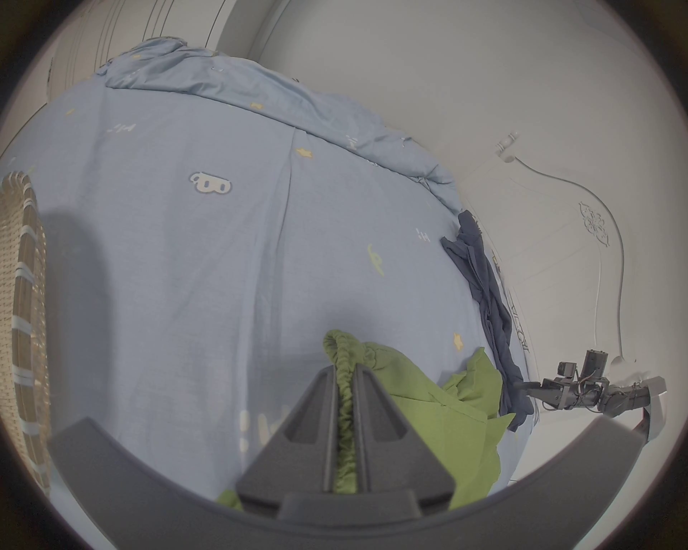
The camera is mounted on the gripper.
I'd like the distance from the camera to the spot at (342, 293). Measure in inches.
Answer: 8.2 inches.
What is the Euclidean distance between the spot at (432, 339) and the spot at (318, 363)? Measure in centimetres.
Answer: 19.0 centimetres.
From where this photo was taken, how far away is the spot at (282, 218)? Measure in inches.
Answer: 8.2 inches.
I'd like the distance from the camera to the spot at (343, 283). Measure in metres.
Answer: 0.215 metres.
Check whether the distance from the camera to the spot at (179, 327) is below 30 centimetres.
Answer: Yes.
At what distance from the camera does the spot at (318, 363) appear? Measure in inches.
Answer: 6.2 inches.
